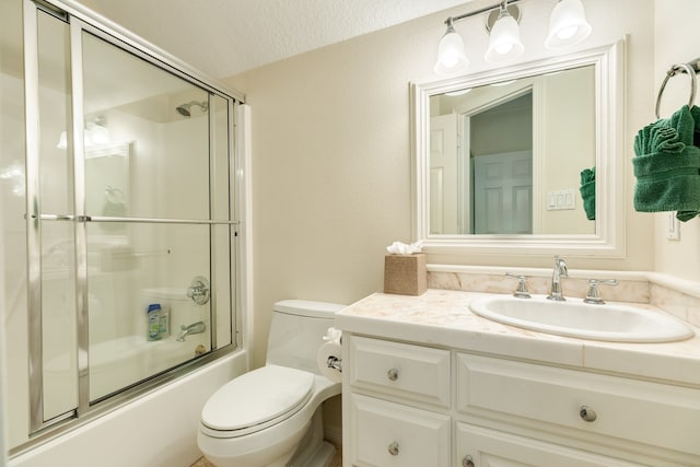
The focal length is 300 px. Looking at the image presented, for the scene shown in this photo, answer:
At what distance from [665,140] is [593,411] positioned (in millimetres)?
670

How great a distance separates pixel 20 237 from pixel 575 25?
2.28 meters

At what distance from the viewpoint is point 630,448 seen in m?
0.66

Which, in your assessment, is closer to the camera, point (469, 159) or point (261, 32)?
point (469, 159)

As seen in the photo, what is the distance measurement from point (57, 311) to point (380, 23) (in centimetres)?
183

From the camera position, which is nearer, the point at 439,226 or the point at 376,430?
the point at 376,430

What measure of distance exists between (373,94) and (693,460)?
5.10 feet

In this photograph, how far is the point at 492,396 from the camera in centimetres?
77

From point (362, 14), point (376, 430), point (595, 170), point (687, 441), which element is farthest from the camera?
point (362, 14)

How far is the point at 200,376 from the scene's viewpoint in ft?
4.91

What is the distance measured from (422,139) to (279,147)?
2.69 ft

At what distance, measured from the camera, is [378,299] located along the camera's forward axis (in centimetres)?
117

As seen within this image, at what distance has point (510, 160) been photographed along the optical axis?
1.23 metres

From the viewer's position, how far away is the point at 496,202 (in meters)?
1.26

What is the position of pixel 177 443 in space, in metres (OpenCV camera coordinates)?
(-0.78, 0.95, 1.35)

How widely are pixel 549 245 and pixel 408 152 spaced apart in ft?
2.29

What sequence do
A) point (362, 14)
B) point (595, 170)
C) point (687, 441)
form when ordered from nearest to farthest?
1. point (687, 441)
2. point (595, 170)
3. point (362, 14)

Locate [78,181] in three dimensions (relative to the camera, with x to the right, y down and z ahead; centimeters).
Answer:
(-102, -20, 112)

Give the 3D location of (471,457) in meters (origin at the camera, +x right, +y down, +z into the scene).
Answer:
(0.33, 0.60, 0.80)

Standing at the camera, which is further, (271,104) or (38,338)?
(271,104)

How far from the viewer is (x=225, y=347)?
1.74 meters

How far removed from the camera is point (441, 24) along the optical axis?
1.33 m

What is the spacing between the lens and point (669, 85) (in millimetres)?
952
